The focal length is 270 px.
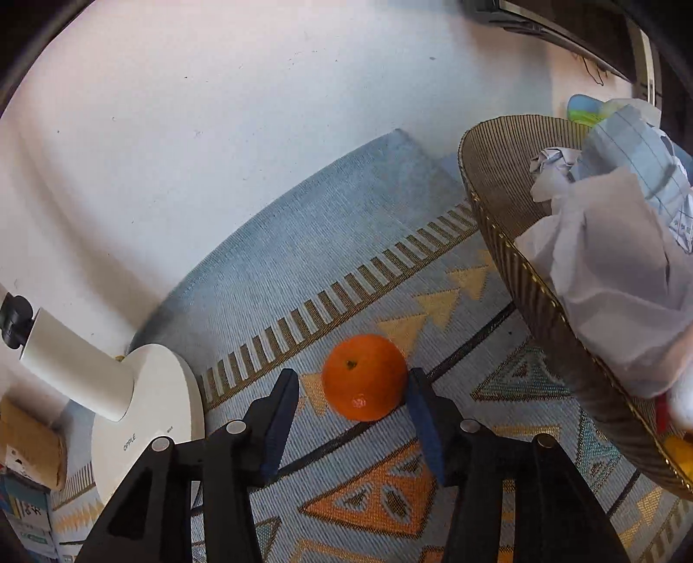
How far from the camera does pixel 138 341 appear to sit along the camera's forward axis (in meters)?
0.191

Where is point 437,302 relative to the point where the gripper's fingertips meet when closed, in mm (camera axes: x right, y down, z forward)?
(48, -39, 15)

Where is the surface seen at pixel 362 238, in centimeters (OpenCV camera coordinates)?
(0.9, -4.9, 18.8)

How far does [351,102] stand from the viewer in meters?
0.167

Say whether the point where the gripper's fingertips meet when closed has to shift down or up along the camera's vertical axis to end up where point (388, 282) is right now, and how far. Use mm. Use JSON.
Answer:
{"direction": "up", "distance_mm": 52}

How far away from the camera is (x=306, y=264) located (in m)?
0.189

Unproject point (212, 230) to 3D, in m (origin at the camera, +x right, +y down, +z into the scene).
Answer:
(-0.109, -0.060, 0.185)

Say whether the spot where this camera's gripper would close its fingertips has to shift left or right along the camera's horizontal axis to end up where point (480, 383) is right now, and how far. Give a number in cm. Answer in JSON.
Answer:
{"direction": "right", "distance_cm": 6.1}

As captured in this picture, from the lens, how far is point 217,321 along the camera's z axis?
0.603ft

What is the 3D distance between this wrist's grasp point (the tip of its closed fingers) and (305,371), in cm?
2.9

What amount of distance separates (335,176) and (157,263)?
162mm

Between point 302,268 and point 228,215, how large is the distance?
7.5 cm

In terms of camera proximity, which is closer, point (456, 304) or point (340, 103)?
point (456, 304)

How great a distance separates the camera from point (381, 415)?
0.111 m

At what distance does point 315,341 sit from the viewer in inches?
6.02

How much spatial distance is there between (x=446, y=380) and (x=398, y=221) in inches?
4.73

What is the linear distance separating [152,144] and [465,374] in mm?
236

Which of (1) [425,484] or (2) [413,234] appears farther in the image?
(2) [413,234]

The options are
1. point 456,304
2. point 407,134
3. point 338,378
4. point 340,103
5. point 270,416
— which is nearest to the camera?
point 270,416

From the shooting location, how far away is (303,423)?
127 mm

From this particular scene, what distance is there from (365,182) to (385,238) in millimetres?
57

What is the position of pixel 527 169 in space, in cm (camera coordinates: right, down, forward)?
(10.7, -8.3, 11.9)

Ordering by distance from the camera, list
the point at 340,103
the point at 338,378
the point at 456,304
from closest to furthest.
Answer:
the point at 338,378
the point at 456,304
the point at 340,103

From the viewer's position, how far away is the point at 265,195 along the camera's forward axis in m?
0.190

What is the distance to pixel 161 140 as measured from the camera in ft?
0.390

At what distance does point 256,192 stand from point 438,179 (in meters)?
0.147

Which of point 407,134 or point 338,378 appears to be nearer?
point 338,378
